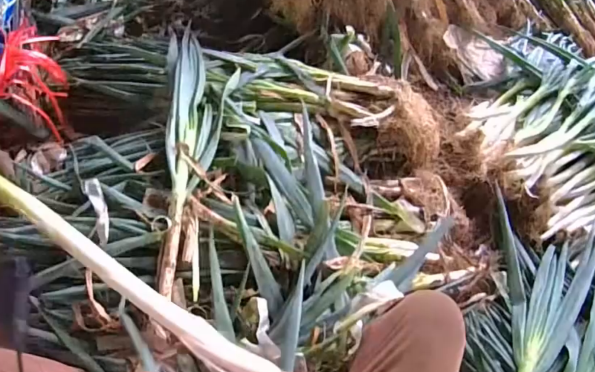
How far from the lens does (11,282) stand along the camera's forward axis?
0.285 m

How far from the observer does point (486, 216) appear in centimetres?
118.8

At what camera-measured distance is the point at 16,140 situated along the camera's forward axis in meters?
1.098

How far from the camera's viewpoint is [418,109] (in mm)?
1105

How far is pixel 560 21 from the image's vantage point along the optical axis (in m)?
1.713

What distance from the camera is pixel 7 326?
0.923 feet

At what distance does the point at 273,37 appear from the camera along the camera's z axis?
1335mm

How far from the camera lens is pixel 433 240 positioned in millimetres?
979

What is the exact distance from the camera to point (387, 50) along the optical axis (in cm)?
140.3
